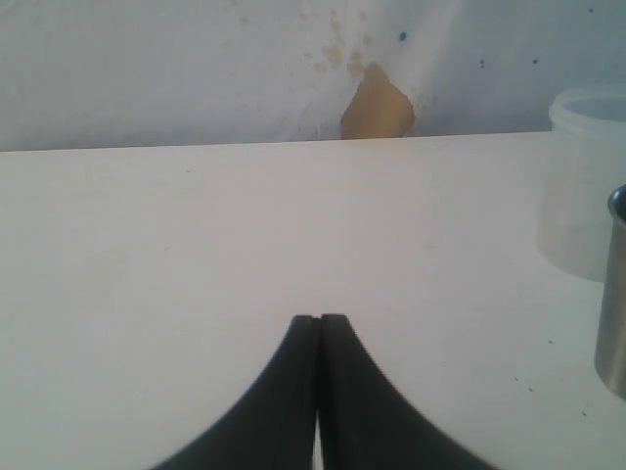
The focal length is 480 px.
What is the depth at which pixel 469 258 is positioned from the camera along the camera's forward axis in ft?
1.416

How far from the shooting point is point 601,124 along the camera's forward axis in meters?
0.337

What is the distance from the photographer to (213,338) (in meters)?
0.361

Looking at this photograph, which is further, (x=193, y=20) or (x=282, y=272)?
(x=193, y=20)

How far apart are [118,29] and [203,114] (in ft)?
0.508

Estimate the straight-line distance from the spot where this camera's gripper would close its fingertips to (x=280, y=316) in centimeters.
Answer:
26.4

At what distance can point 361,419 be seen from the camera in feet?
0.237

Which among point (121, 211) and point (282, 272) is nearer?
point (282, 272)

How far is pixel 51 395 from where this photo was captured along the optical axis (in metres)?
0.323

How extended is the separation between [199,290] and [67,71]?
0.462 m

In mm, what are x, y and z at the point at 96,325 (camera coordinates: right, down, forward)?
(-168, 88, 380)

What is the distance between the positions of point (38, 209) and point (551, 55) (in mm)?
670

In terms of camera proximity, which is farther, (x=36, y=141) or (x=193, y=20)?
(x=36, y=141)

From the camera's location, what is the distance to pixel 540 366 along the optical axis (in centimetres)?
32.2

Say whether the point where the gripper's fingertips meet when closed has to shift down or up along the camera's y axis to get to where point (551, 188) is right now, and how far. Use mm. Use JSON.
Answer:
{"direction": "up", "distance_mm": 52}

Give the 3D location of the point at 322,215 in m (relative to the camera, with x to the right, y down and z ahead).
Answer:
(0.011, 0.003, 0.509)

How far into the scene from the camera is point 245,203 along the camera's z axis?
1.786 ft

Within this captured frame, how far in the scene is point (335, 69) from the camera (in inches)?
26.67

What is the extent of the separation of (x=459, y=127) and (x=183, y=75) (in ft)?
1.336

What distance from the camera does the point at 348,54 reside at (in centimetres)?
66.6

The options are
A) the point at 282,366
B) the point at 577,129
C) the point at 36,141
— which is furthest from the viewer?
the point at 36,141

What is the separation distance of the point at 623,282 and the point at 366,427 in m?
0.253

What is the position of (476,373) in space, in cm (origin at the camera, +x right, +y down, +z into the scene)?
(10.9, 10.5, 32.0)

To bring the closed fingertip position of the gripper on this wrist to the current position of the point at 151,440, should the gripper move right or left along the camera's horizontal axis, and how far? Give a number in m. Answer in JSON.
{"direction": "left", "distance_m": 0.097}

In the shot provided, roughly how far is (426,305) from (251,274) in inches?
5.98

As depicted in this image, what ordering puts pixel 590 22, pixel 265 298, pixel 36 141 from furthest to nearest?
pixel 36 141
pixel 590 22
pixel 265 298

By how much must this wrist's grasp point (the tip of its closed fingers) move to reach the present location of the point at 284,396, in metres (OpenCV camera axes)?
(-0.006, -0.002, -0.041)
